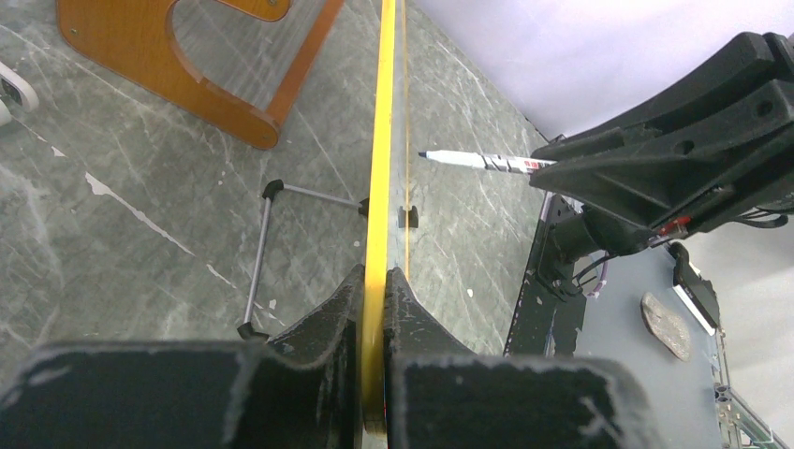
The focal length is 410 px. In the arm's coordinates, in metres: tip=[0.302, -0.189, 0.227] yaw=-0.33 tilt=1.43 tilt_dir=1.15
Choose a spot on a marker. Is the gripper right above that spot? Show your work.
Marker: pixel (511, 164)
Where the gripper would land: (233, 367)
Gap right in the image ~ 0.098 m
Gap up in the image ~ 0.100 m
Image right, in the arm's axes = (cos(yaw), sin(yaw)) = (cos(-0.33), sin(-0.33)) = (0.946, -0.324)
Image up, in the arm's axes = (-sin(yaw), cos(yaw)) = (0.324, 0.946)
Move = gap right * image right + gap up * image up = 0.098 * (0.946, -0.324) + 0.100 * (0.324, 0.946) = (0.125, 0.063) m
Goal = tip + move = (0.302, -0.189) + (0.125, 0.063) = (0.427, -0.126) m
Length of the move = sqrt(0.125**2 + 0.063**2) = 0.140 m
Lined up (within 0.02 m)? 0.140 >= 0.02, so no
